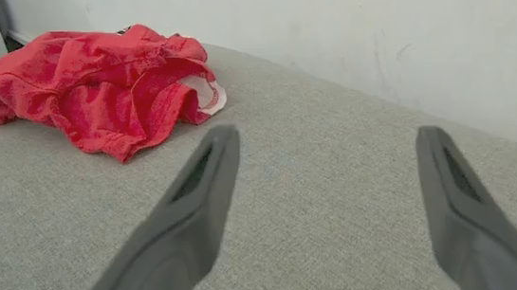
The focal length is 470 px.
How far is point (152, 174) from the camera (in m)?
0.320
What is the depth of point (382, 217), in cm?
27.8
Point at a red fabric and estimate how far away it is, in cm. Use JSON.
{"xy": [90, 82], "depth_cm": 38.2}
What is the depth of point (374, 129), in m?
0.382
